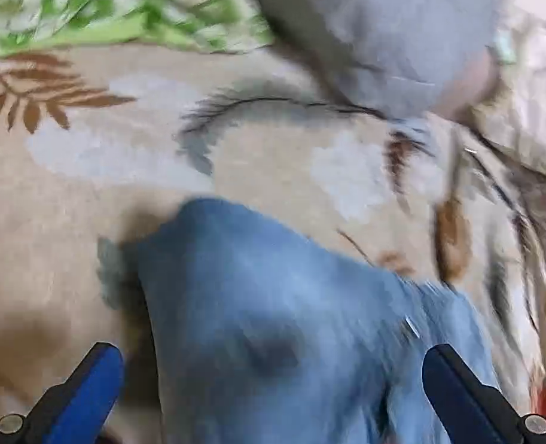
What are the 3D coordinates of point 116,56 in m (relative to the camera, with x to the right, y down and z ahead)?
(-0.121, -0.131, 0.248)

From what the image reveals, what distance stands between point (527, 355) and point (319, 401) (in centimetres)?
44.8

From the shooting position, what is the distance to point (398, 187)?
0.38 m

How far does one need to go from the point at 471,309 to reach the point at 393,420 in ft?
0.39

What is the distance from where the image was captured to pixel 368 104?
37.2 centimetres

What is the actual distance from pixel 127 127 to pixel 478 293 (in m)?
0.40

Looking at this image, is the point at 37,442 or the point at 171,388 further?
the point at 171,388

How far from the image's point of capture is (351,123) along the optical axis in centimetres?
37.7

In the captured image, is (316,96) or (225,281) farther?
(316,96)

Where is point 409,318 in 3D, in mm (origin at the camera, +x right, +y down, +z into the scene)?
(74, 51, 184)

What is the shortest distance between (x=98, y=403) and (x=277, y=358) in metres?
0.07

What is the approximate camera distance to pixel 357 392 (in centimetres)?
14.3

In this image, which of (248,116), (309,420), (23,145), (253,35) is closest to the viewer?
(309,420)

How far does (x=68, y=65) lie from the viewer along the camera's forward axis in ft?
0.71

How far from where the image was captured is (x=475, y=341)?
20.3cm

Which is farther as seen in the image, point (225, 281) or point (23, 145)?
point (23, 145)

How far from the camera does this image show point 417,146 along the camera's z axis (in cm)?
44.0

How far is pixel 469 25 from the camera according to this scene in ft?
1.24

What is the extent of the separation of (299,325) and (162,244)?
0.235 ft

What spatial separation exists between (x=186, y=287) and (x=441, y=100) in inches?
23.60

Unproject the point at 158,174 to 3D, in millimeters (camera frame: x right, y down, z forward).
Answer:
(-72, -30, 221)

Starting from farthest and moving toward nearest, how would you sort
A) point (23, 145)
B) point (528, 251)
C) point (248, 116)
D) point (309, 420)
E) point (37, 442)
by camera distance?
point (528, 251) > point (248, 116) > point (23, 145) > point (309, 420) > point (37, 442)

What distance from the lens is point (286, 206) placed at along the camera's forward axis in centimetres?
27.1
